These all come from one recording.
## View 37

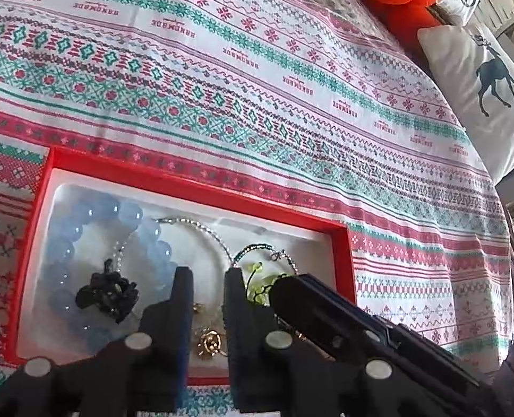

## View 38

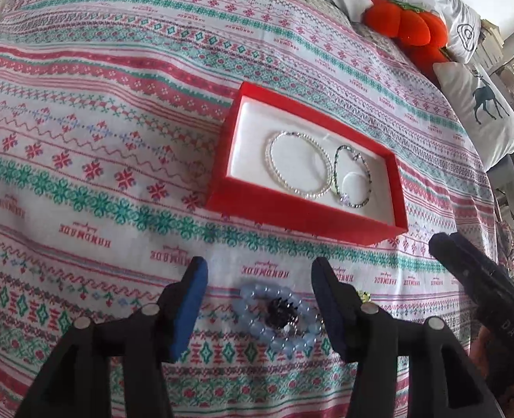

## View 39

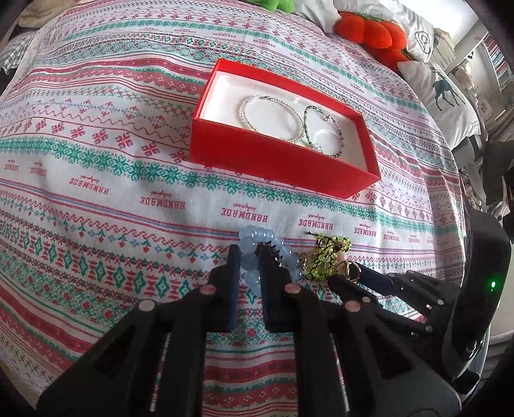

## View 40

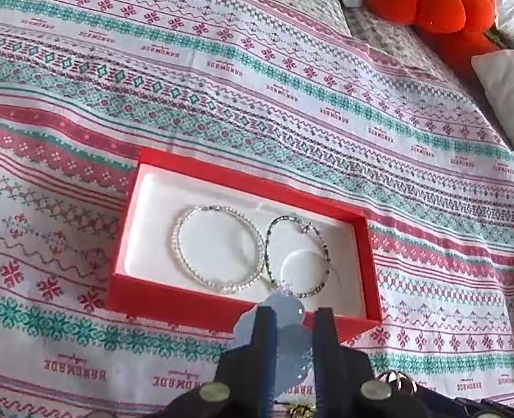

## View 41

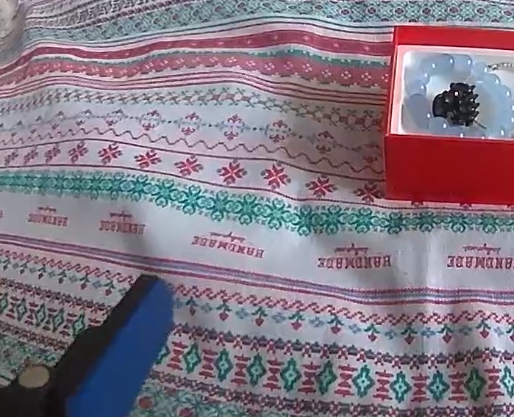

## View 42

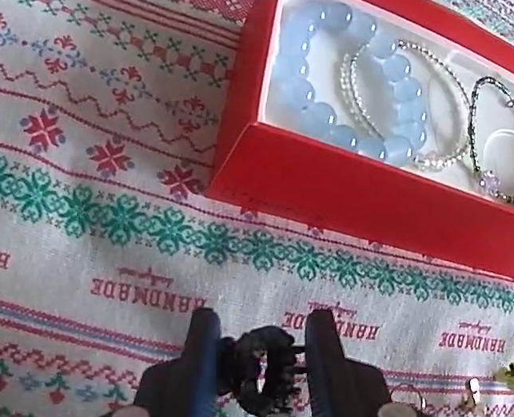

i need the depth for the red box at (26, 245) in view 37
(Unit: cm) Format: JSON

{"result_cm": 10.1}

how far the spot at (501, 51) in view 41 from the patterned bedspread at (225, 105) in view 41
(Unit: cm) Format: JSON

{"result_cm": 18.1}

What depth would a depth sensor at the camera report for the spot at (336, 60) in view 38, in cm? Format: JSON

{"result_cm": 32.2}

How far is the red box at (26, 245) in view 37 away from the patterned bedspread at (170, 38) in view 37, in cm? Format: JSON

{"result_cm": 20.7}

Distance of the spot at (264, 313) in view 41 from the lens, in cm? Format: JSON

{"result_cm": 22.4}

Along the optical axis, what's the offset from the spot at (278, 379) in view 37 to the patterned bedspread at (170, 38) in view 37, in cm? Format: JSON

{"result_cm": 16.5}

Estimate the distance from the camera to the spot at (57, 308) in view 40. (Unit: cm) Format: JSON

{"result_cm": 20.1}

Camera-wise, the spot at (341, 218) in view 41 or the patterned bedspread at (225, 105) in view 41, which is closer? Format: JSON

{"result": "spot at (341, 218) in view 41"}

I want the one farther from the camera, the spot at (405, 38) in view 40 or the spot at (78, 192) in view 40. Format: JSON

{"result": "spot at (405, 38) in view 40"}

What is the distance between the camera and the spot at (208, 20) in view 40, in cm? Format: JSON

{"result_cm": 38.6}

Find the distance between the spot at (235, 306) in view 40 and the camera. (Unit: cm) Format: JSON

{"result_cm": 20.5}

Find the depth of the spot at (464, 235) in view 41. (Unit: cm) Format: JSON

{"result_cm": 21.9}

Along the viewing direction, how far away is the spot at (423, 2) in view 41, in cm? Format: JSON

{"result_cm": 30.9}

